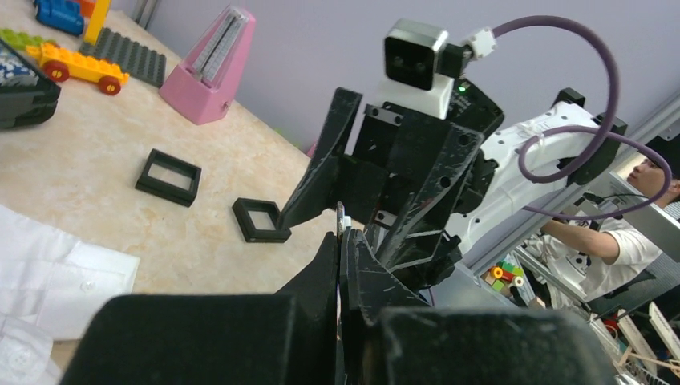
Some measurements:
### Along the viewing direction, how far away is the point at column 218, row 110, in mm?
654 millimeters

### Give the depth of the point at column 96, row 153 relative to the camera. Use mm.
430 millimeters

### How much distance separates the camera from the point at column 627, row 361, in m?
2.735 meters

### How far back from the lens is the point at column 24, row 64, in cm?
37.5 centimeters

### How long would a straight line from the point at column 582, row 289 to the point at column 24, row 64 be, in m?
1.721 meters

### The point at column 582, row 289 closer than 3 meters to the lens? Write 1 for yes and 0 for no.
1

